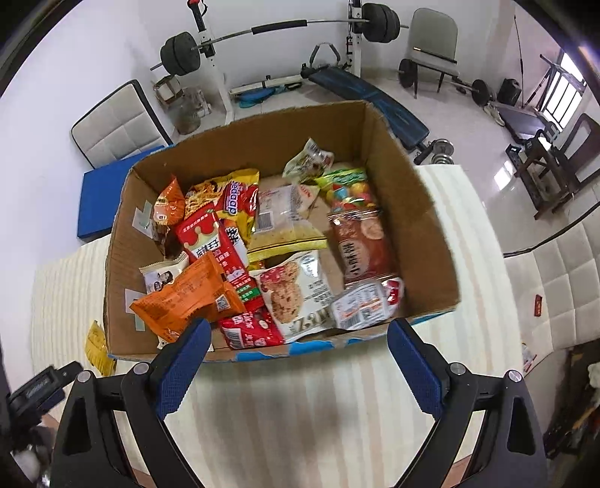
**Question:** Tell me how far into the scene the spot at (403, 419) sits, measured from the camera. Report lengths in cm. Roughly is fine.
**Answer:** 20

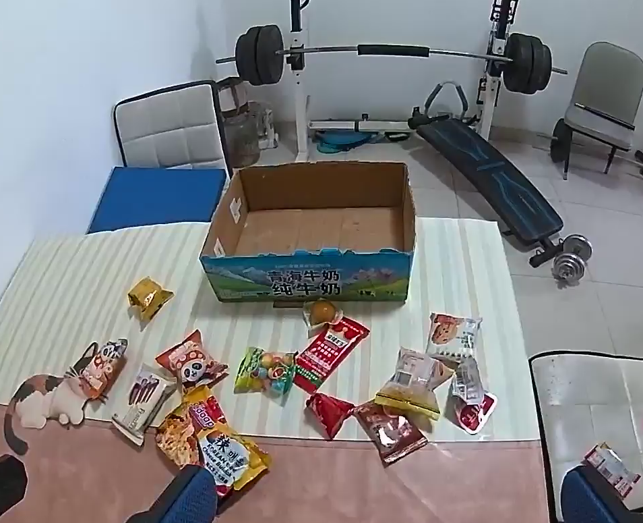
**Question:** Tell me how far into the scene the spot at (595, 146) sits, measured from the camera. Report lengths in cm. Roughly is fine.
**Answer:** 219

